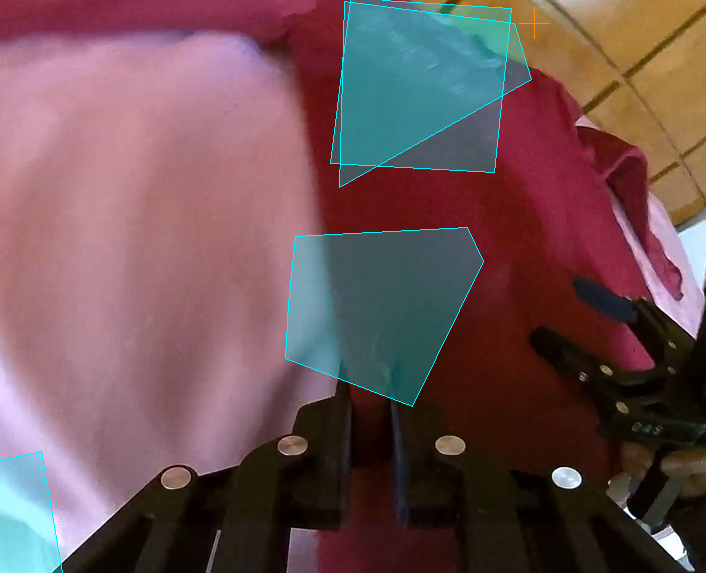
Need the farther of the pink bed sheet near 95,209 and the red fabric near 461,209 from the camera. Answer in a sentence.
That would be the red fabric.
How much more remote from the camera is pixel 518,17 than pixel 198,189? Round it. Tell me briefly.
32 centimeters.
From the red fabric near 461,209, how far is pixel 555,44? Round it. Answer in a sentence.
I get 58 centimeters.
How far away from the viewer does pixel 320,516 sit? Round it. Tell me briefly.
Somewhere near 7 centimeters.
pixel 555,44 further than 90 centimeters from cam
No.
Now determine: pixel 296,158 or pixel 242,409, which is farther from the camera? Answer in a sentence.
It's pixel 296,158.
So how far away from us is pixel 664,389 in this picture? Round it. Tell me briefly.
Close to 13 centimeters.
